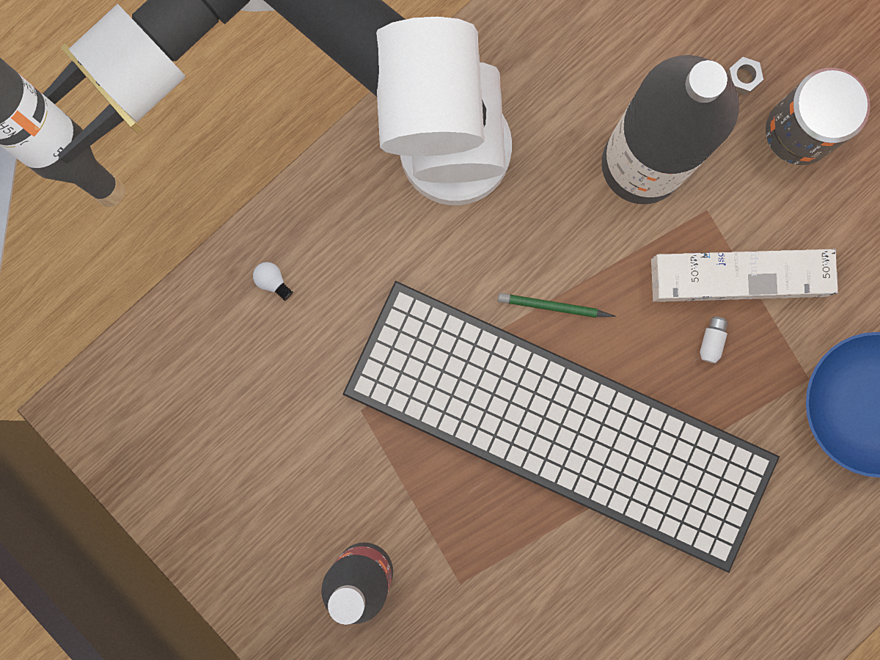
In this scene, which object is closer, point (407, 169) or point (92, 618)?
point (92, 618)

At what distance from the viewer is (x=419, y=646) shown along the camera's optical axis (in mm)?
1229

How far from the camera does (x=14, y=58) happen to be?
215.4 cm

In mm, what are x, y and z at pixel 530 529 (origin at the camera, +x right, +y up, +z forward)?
(93, -206, 1237)

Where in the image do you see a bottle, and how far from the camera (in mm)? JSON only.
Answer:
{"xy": [47, 138], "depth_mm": 1077}

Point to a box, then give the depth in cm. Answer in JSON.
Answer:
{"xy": [744, 275], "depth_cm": 121.9}

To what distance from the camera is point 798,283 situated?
1.22 m

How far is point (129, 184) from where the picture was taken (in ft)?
7.01

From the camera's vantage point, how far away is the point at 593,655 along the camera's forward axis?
4.028ft

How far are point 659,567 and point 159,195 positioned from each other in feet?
4.11

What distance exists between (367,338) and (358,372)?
0.129 ft

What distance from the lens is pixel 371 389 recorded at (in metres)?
1.23

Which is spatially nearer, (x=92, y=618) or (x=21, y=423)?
(x=92, y=618)

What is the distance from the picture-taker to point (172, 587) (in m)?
1.33

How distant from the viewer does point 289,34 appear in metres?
2.16

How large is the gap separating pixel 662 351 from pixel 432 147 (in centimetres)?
36.9

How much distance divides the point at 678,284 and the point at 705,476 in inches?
7.75

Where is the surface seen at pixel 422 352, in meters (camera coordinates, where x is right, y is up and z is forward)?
(-0.018, -0.023, 1.235)

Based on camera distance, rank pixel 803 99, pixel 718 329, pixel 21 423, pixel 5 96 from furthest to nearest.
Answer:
1. pixel 21 423
2. pixel 718 329
3. pixel 803 99
4. pixel 5 96
